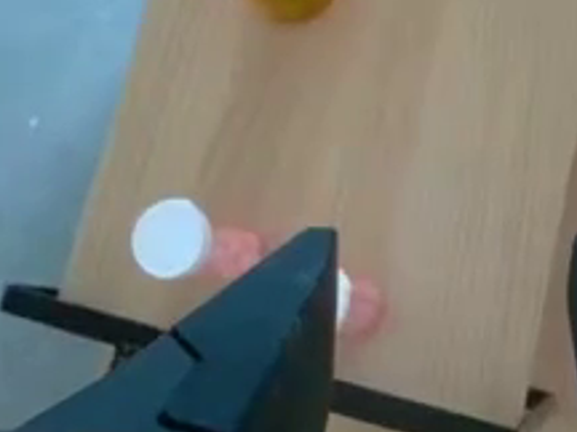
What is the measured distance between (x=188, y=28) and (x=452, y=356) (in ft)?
0.58

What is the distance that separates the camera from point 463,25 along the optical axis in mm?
334

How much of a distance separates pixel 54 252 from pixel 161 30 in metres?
1.09

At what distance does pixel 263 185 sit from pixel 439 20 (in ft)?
0.32

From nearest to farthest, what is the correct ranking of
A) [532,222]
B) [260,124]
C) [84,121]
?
[532,222] < [260,124] < [84,121]

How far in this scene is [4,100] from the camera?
58.83 inches

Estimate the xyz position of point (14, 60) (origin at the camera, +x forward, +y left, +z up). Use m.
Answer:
(1.501, 0.461, 0.269)

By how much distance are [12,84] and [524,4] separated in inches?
51.22

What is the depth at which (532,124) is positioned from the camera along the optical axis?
0.32m

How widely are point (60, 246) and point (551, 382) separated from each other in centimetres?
108.8

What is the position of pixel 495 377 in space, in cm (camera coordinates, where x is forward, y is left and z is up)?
(31.1, -7.5, -5.7)

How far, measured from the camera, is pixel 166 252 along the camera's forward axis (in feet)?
0.96

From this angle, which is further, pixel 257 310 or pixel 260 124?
pixel 260 124

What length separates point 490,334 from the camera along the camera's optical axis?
1.030 feet

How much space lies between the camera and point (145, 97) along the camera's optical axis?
0.37 metres

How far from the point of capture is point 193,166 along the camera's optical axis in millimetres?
361

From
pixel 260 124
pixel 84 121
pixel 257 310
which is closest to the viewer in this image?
pixel 257 310

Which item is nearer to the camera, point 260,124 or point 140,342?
point 140,342

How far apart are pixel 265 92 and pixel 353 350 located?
11.0 cm

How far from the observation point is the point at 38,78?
1478 millimetres

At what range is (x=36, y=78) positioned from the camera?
4.857ft

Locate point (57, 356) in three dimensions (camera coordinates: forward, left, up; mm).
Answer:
(1383, 345, -208)

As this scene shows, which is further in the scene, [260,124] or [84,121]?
[84,121]
